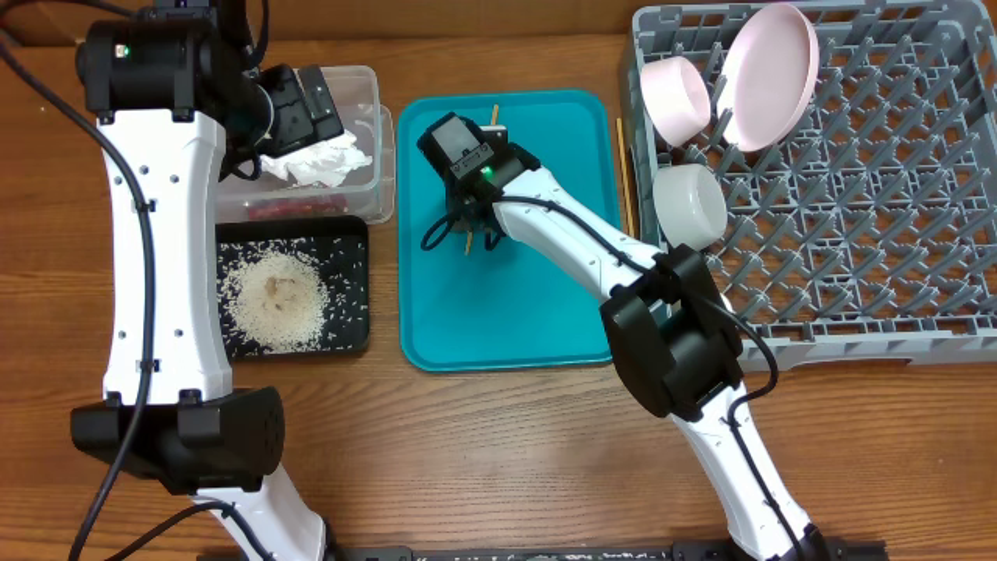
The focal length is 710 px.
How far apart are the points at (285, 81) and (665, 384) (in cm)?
40.9
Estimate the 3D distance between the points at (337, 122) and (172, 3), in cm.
17.2
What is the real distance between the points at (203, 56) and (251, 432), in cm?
24.0
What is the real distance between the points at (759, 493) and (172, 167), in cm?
54.6
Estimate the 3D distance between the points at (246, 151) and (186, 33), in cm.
18.5
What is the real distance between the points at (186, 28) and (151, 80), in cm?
3.8
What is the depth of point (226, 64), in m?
0.463
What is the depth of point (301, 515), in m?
0.644
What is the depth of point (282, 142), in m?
0.611
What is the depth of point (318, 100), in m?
0.631
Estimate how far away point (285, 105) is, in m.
0.611
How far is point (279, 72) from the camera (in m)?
0.611
